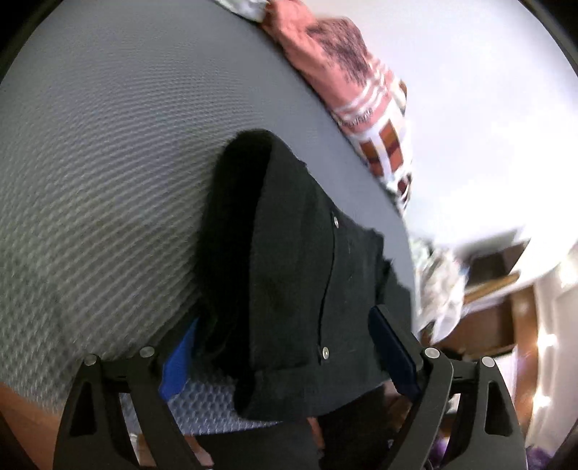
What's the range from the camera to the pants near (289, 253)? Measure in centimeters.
Close to 12.5 cm.
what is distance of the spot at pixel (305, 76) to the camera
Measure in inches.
Maybe 13.5 in.
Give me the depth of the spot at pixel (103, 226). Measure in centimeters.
8.0 cm.
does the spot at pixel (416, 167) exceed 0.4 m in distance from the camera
Yes.
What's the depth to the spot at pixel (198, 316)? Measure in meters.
I'd say 0.097 m.
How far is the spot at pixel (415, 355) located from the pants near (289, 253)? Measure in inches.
Looks like 3.3 in.
